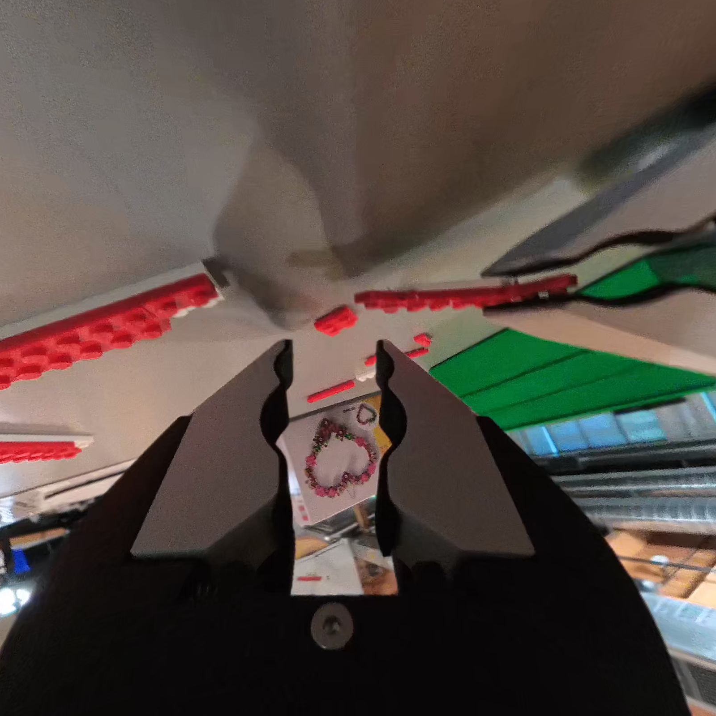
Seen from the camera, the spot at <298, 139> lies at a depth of 65 millimetres.
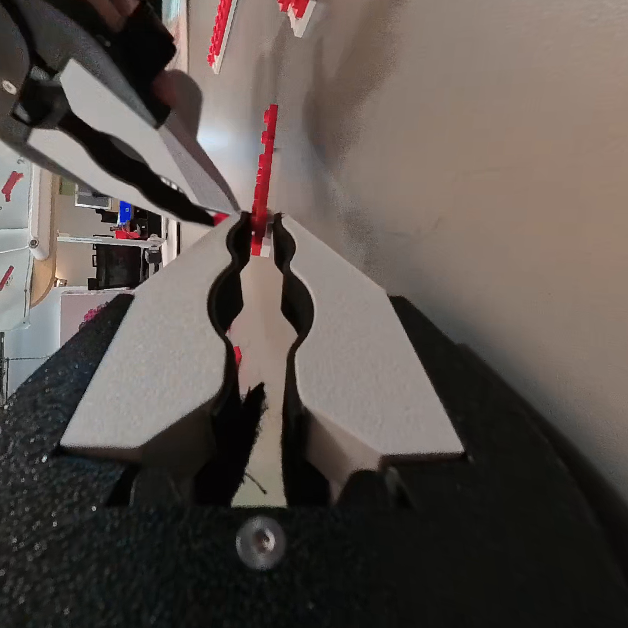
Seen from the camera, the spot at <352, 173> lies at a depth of 139 millimetres.
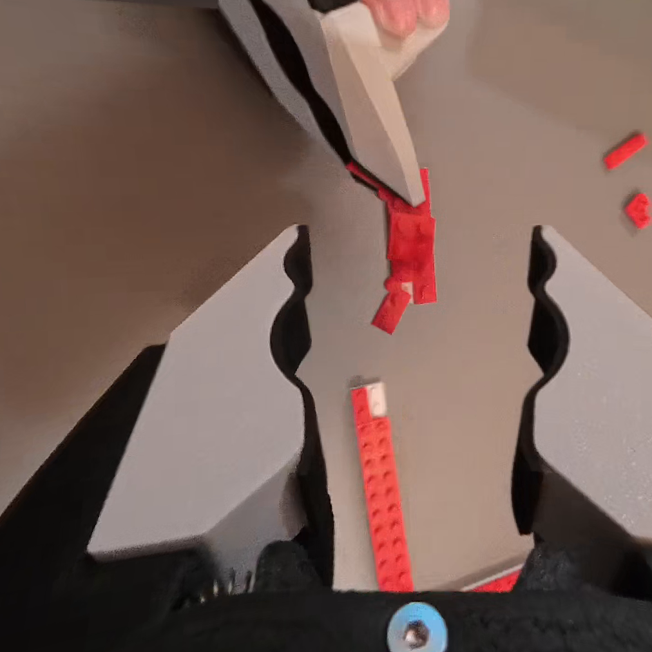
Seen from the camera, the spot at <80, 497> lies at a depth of 77 millimetres.
